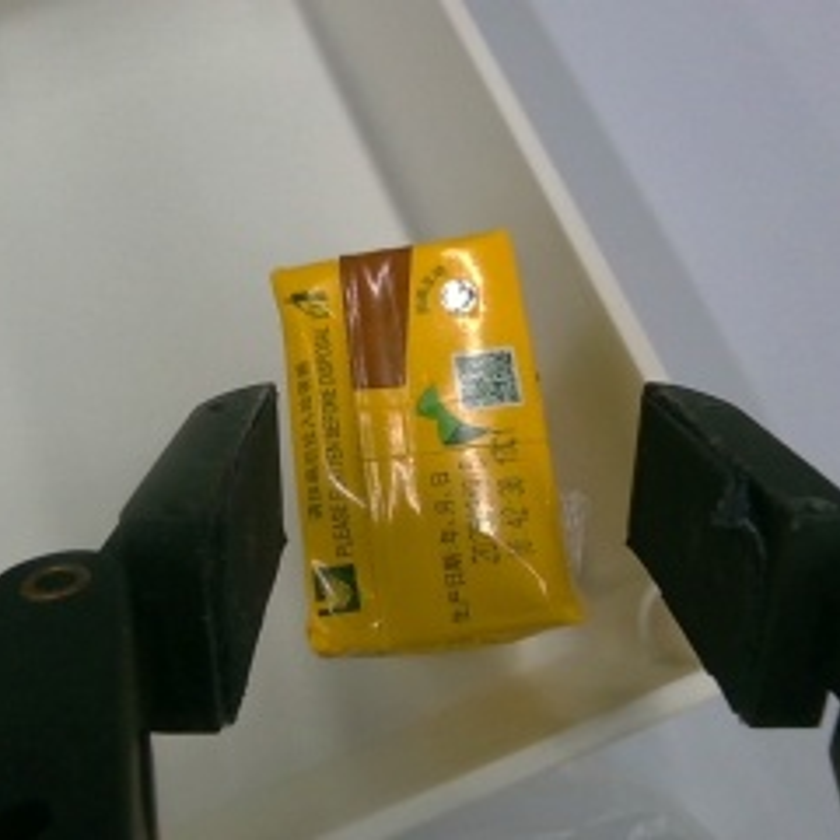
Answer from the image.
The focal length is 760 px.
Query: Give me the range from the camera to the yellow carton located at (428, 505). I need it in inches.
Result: roughly 5 inches
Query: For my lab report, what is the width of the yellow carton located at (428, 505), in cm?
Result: roughly 4 centimeters
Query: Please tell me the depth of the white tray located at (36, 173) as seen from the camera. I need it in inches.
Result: roughly 10 inches
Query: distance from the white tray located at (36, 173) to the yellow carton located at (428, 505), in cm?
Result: roughly 22 centimeters
